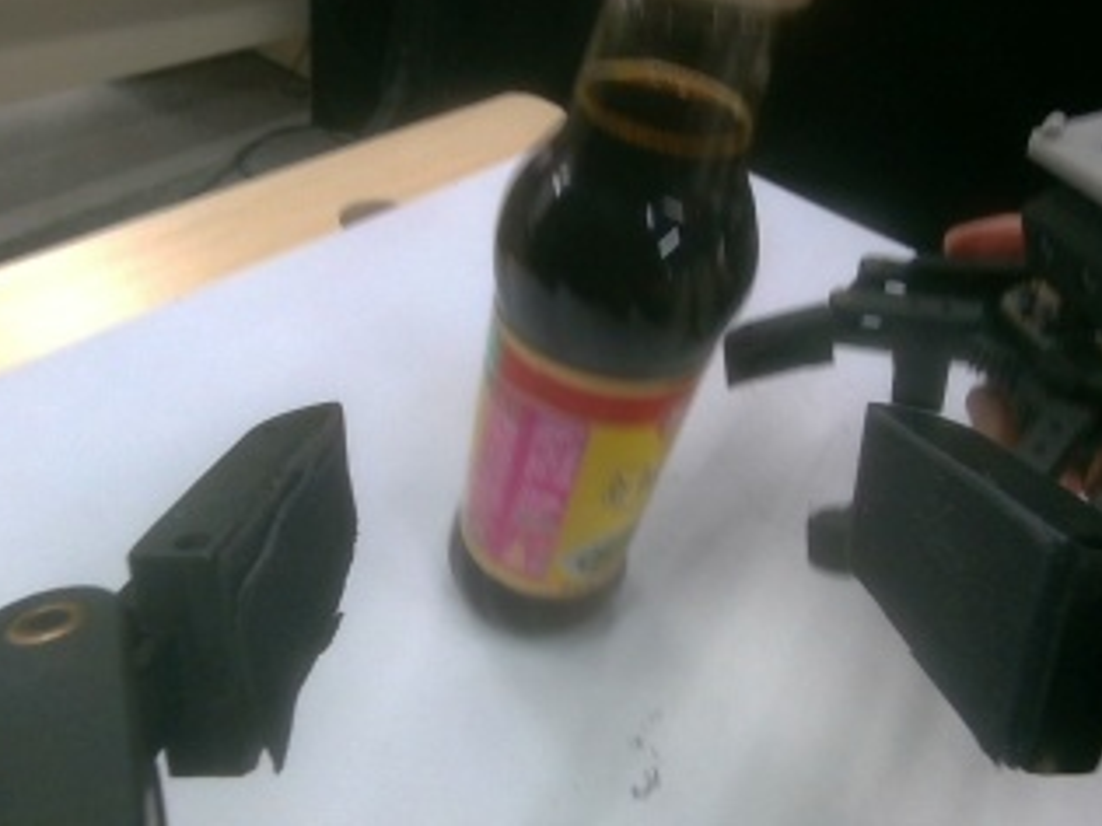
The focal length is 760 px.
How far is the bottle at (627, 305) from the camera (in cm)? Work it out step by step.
Real span ≈ 5.6 cm
Edges: (499, 287), (727, 320)
Span in pixels = √((727 - 499)² + (320 - 287)²) = 230 px
Depth = focal length × real span / span in pixels = 760 × 5.6 / 230 = 18.5 cm
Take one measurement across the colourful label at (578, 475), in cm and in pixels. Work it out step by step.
Real span ≈ 5.3 cm
Edges: (474, 449), (647, 493)
Span in pixels = √((647 - 474)² + (493 - 449)²) = 179 px
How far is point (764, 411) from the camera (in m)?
0.39
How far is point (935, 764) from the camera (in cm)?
26.9
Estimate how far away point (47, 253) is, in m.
0.42
